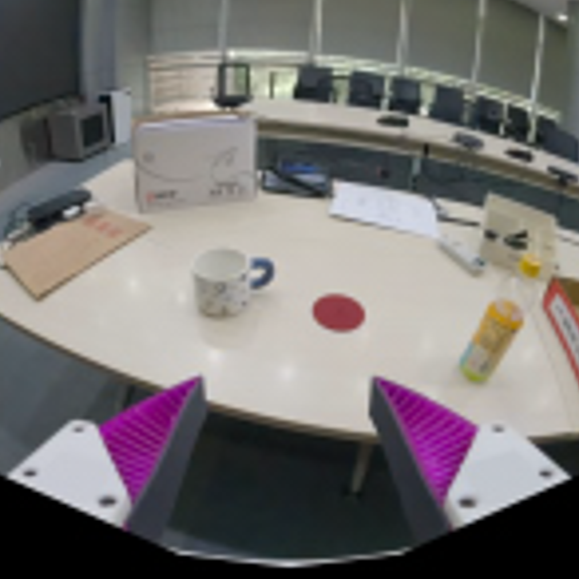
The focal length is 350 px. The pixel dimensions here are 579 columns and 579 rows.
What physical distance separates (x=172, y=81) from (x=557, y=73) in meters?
7.072

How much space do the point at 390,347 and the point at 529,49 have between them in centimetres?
678.9

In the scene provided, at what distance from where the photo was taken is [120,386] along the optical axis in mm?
1224

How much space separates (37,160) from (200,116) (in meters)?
3.851

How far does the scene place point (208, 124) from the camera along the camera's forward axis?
0.753 meters

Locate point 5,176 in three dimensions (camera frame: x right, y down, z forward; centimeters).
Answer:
(-324.2, -116.6, 275.3)

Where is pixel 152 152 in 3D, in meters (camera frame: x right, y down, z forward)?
(-0.334, -0.324, 0.746)

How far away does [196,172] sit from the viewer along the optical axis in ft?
2.687

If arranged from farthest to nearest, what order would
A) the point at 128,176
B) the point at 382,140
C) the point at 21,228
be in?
the point at 382,140
the point at 128,176
the point at 21,228

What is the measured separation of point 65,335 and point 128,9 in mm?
5237

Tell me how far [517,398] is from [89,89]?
5.122 m

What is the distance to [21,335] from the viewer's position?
134.5cm

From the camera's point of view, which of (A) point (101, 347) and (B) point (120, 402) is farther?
(B) point (120, 402)

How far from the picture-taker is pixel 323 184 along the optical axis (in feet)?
3.262

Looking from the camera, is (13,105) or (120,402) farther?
(13,105)

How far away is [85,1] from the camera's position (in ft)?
8.689

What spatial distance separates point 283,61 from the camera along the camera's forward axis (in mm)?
4498

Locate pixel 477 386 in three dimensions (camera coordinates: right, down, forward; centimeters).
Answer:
(28.9, 15.7, 46.5)

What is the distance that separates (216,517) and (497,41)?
6849mm

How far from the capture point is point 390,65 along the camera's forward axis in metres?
4.460

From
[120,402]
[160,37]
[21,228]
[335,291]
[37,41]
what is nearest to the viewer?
[335,291]

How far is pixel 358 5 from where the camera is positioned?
12.676 ft

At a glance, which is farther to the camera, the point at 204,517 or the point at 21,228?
the point at 204,517
